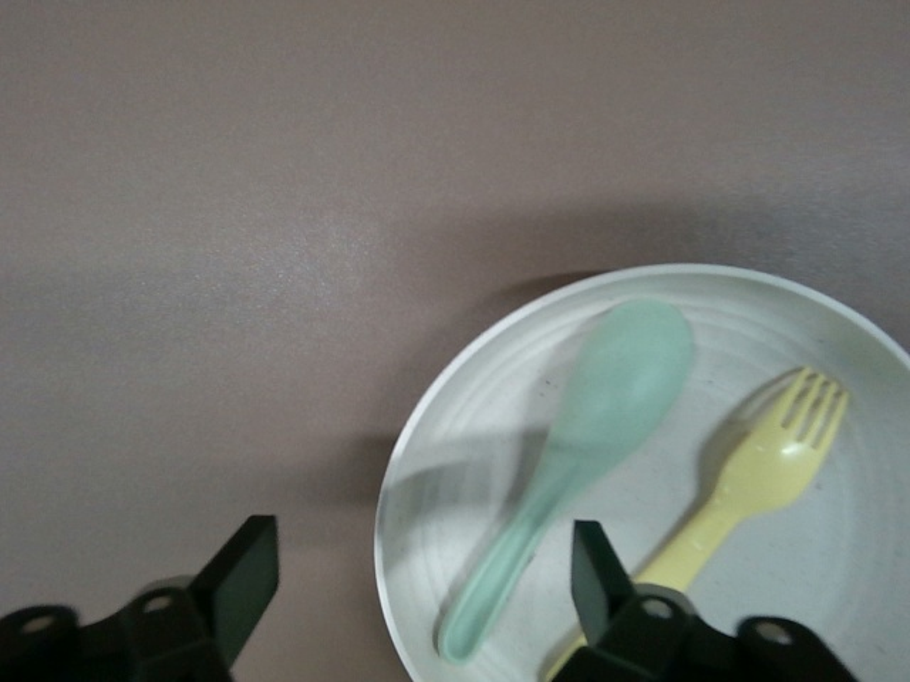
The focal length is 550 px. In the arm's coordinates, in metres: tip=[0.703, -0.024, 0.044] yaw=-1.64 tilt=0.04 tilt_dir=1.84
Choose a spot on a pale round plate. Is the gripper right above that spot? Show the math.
Pale round plate: pixel (822, 561)
Spot straight below the gripper: (437, 497)
Error right in the image ≈ 0.145 m
Error up in the image ≈ -0.025 m
Image right, in the arm's axes = (cos(yaw), sin(yaw)) = (cos(-1.64), sin(-1.64)) = (-0.069, -0.998)
Image up, in the arm's axes = (-sin(yaw), cos(yaw)) = (0.998, -0.069)
Move = error right × image right + error up × image up = 0.145 × (-0.069, -0.998) + (-0.025) × (0.998, -0.069) = (-0.035, -0.143) m
Goal = tip + move = (0.703, -0.024) + (-0.035, -0.143) = (0.668, -0.167) m
Distance to move = √((-0.035)² + (-0.143)²) = 0.147 m
Lined up (within 0.02 m)? 0.147 ≥ 0.02, so no
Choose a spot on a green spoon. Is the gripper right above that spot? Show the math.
Green spoon: pixel (633, 363)
Spot straight below the gripper: (437, 497)
Error right in the image ≈ 0.068 m
Error up in the image ≈ 0.054 m
Image right, in the arm's axes = (cos(yaw), sin(yaw)) = (cos(-1.64), sin(-1.64)) = (-0.069, -0.998)
Image up, in the arm's axes = (-sin(yaw), cos(yaw)) = (0.998, -0.069)
Move = error right × image right + error up × image up = 0.068 × (-0.069, -0.998) + 0.054 × (0.998, -0.069) = (0.049, -0.072) m
Goal = tip + move = (0.703, -0.024) + (0.049, -0.072) = (0.752, -0.096) m
Distance to move = √(0.049² + (-0.072)²) = 0.087 m
Lined up (within 0.02 m)? 0.087 ≥ 0.02, so no
